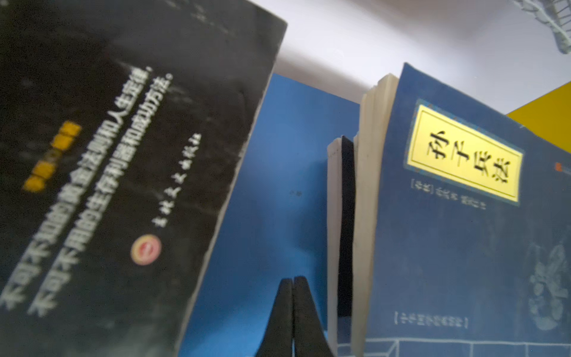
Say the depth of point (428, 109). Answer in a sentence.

The picture puts point (428, 109) at a depth of 10.9 cm.

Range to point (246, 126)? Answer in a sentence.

From the viewpoint of this photo, point (246, 126) is 6.9 cm away.

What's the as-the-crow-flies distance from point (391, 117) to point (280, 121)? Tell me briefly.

Straight-line distance, point (391, 117) to point (280, 121): 9.1 cm.

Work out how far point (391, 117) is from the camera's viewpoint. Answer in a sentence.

In this image, the depth of point (391, 117) is roughly 10.2 cm.

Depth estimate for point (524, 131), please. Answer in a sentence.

In camera coordinates, point (524, 131) has a depth of 13.6 cm.

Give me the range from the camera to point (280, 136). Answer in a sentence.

The estimated depth of point (280, 136) from the camera is 16.5 cm.

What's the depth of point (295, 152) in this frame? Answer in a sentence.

In camera coordinates, point (295, 152) has a depth of 16.6 cm.

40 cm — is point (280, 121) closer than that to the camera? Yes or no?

yes

